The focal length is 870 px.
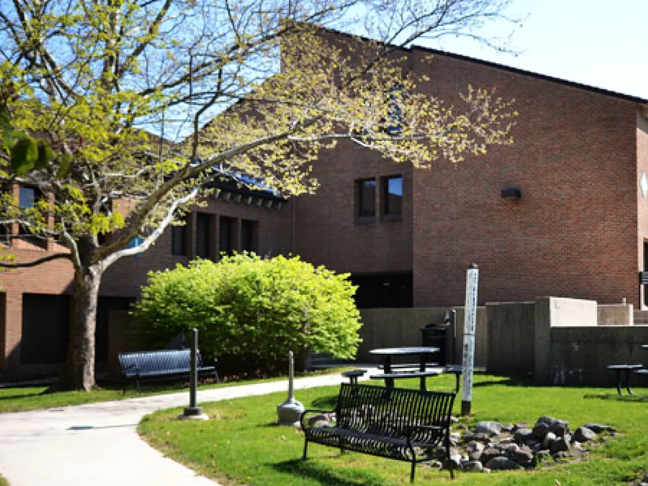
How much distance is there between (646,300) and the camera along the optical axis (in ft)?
90.0

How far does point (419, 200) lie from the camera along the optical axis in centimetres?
3100

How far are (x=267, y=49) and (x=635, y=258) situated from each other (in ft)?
46.2

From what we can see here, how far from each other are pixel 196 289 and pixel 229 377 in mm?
2347

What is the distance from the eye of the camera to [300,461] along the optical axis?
30.7ft

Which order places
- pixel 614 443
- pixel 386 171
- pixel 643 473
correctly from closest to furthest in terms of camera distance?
1. pixel 643 473
2. pixel 614 443
3. pixel 386 171

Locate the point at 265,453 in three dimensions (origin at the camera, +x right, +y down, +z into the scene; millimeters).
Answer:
(-656, 2354, 9789)

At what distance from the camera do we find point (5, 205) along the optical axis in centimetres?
1770

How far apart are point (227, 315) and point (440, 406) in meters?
12.7

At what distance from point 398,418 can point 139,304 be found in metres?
15.5

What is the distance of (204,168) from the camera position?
18186 millimetres

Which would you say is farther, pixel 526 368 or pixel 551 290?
pixel 551 290

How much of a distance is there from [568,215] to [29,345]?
16.8m

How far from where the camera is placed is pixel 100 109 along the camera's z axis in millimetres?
14560

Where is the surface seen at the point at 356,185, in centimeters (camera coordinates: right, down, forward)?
(127, -225, 3416)

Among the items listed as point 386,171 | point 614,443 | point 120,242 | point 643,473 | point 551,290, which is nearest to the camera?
point 643,473

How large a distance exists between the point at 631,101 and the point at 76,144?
699 inches

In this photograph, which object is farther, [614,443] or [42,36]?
[42,36]

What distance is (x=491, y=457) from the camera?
10150 millimetres

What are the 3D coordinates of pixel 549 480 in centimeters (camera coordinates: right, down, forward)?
(209, 220, 810)

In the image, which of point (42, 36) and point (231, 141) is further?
point (231, 141)

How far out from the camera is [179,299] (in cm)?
2194

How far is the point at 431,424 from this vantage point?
29.6 ft
